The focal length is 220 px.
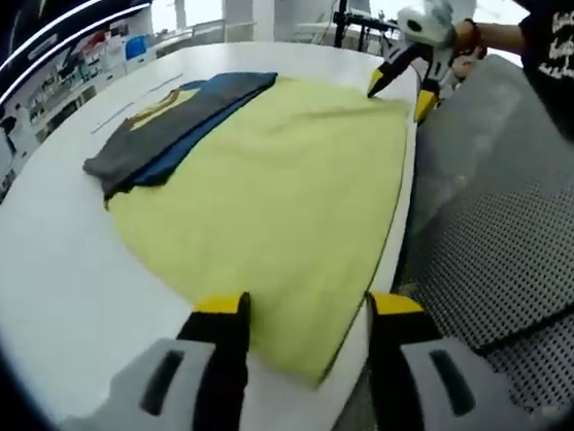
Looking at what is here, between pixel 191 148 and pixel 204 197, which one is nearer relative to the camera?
pixel 204 197

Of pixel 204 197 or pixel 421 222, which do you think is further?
pixel 204 197

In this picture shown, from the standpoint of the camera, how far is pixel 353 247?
0.14 meters

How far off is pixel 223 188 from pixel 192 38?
111.80 inches

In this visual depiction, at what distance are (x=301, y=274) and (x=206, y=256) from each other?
0.221 feet

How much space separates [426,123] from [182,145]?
31.3 centimetres

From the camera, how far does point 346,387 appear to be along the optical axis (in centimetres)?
9.0

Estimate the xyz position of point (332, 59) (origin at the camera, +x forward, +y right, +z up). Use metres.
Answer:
(0.463, 0.113, 0.415)

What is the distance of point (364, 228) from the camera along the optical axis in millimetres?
152

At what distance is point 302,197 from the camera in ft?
0.57

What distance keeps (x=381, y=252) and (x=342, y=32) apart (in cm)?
101.4

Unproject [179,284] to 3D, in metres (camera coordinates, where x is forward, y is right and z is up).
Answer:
(0.133, -0.075, -0.048)

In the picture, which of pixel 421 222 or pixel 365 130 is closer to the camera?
pixel 421 222

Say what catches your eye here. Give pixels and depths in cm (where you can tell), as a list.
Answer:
- round white table [58, 280]
- yellow garment [275, 198]: 17.4 cm

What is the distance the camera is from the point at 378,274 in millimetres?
131

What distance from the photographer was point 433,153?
0.19 m

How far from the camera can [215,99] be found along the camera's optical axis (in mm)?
291

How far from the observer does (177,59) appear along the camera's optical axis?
63.4 cm
